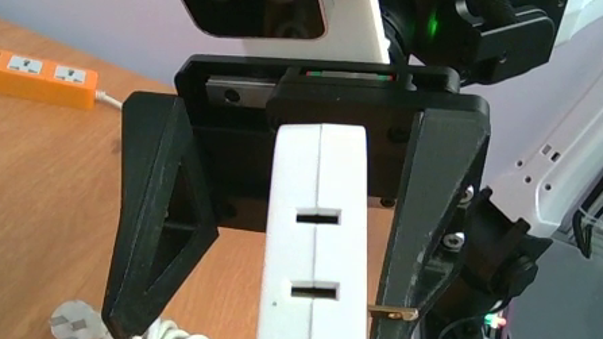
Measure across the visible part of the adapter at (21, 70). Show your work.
Actual size ≈ 5.0 cm
Edges: (16, 96), (24, 56)
Size in pixels = √((24 - 16)² + (96 - 56)²) = 41 px
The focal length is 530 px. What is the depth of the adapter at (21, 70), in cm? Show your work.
Depth = focal length · actual size / size in pixels = 530 · 5.0 / 41 = 64.6 cm
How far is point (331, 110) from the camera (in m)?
0.17
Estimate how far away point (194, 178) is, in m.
0.19
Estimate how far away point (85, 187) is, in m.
0.54
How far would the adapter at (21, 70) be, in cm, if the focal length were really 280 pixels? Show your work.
Depth = focal length · actual size / size in pixels = 280 · 5.0 / 41 = 34.1 cm
